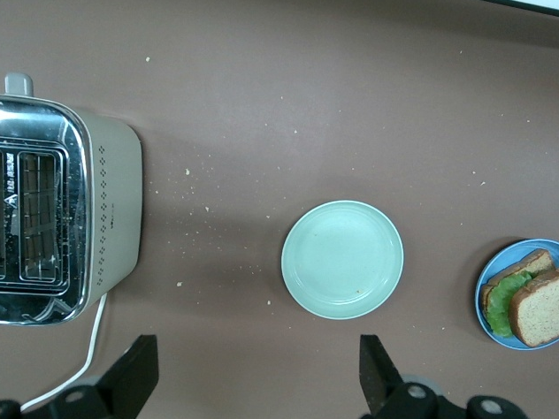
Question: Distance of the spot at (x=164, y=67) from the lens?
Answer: 519 mm

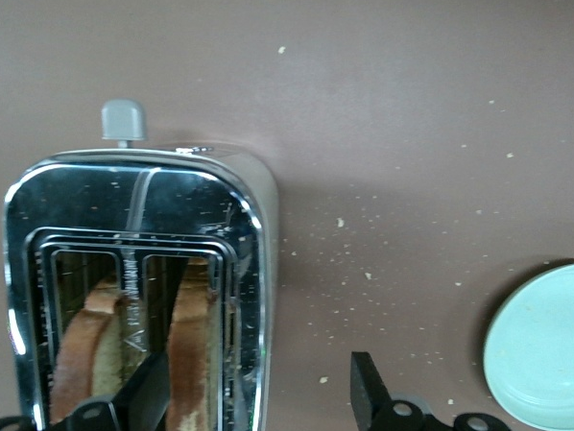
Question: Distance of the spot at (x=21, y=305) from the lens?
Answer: 210 mm

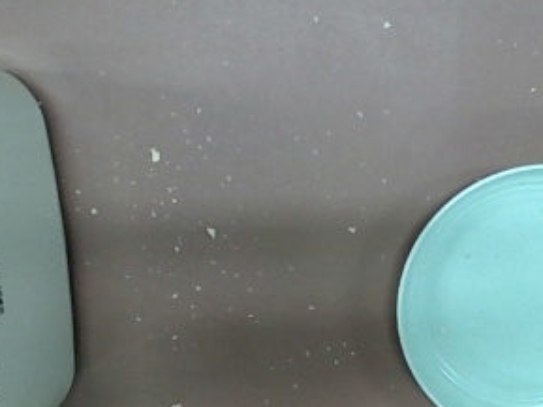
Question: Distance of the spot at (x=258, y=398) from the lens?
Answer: 531 mm

